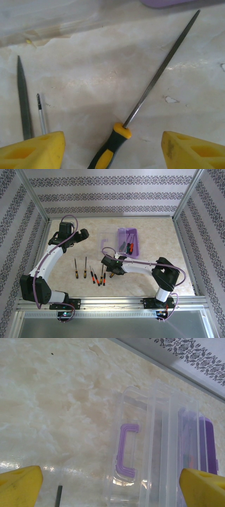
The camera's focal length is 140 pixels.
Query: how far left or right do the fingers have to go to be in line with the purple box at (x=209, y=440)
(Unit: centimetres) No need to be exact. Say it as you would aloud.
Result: Right: thirty centimetres.
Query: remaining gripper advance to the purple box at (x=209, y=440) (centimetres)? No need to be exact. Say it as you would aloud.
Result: Twenty-eight centimetres.
